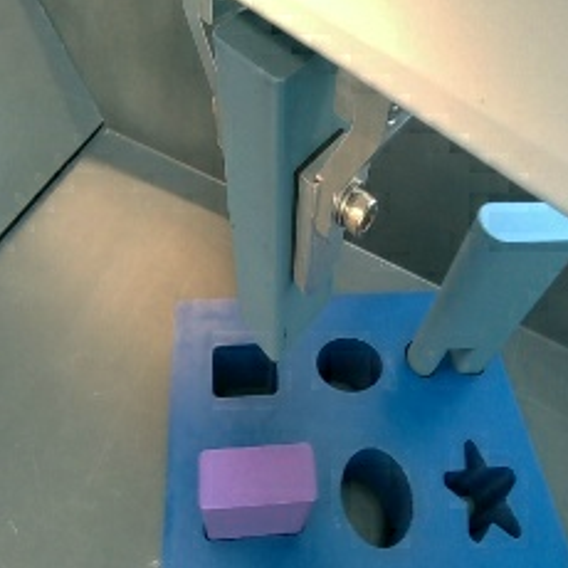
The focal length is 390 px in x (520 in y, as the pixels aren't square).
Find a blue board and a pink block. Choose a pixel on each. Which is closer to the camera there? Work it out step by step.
Blue board: pixel (472, 537), depth ≈ 21.8 cm
Pink block: pixel (270, 490), depth ≈ 17.1 cm
Compare the depths: 17.1 < 21.8
Closer to the camera: pink block
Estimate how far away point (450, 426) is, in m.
0.245
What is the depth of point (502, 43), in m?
0.062
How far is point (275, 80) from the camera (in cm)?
9.7
